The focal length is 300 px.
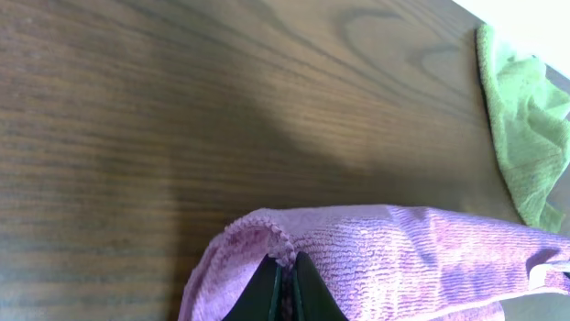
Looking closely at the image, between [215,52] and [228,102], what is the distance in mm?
32

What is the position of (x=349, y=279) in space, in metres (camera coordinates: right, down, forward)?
(0.027, 0.049, 0.123)

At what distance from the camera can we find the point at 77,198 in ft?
0.455

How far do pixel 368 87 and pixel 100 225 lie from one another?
0.736ft

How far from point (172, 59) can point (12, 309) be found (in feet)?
0.455

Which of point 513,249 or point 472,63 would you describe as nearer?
point 513,249

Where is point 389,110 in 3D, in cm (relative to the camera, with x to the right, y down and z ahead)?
(9.6, -4.6, 27.5)

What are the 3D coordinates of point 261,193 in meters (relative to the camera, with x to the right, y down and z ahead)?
(-0.015, 0.022, 0.192)

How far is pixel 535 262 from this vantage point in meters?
0.221

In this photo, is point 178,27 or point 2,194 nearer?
point 2,194

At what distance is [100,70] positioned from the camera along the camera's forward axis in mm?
150

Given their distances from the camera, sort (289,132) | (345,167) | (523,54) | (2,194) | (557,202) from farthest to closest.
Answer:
(557,202) → (523,54) → (345,167) → (289,132) → (2,194)

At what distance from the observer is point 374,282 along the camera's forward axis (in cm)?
13.2

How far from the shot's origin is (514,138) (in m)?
0.384

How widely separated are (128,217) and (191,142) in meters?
0.052

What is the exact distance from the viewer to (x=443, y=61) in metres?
0.342

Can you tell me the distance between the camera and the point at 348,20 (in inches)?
10.21

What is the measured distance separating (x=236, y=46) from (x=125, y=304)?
0.528 ft

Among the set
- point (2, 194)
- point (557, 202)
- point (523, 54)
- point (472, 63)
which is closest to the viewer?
point (2, 194)

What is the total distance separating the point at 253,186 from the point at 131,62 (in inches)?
3.86

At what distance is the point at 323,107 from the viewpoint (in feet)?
0.757

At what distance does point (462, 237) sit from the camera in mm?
197

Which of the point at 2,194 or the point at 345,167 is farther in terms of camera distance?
the point at 345,167
